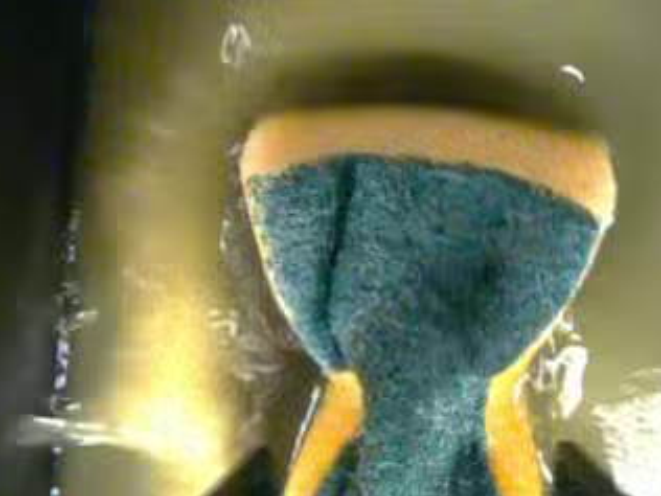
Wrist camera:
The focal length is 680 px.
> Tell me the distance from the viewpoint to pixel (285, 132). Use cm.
About 10.4 centimeters from the camera.
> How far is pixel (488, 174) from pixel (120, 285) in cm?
roughly 7.8 centimeters
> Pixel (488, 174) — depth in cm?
I'd estimate 9.2 centimeters.
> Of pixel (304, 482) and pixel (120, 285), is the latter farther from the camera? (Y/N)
Y
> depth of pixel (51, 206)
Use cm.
Close to 12.7 centimeters.
